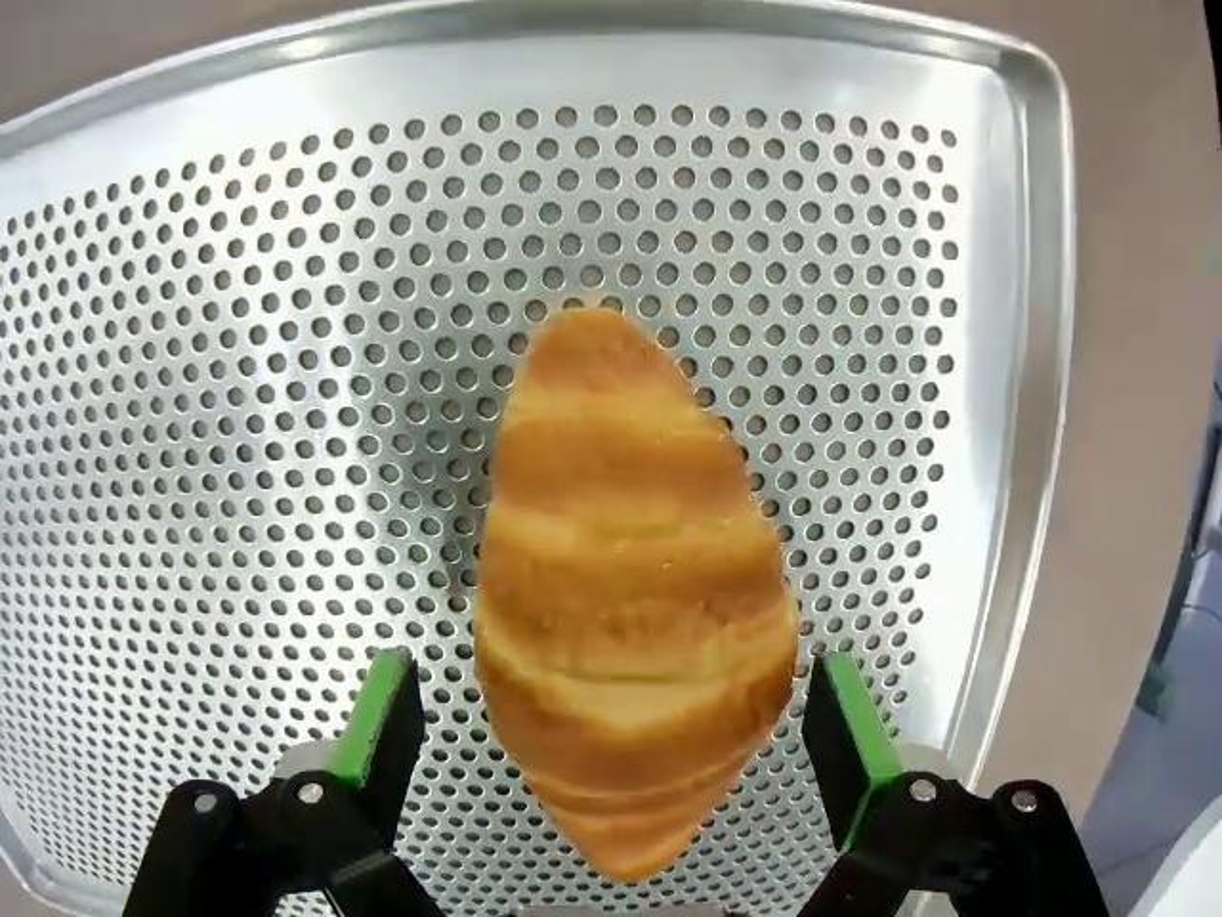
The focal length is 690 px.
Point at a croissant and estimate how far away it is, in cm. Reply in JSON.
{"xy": [638, 616], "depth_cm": 11.9}
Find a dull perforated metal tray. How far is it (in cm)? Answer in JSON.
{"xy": [291, 247], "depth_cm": 13.7}
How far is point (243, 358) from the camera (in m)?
0.144
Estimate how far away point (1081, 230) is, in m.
0.144
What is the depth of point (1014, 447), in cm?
16.0
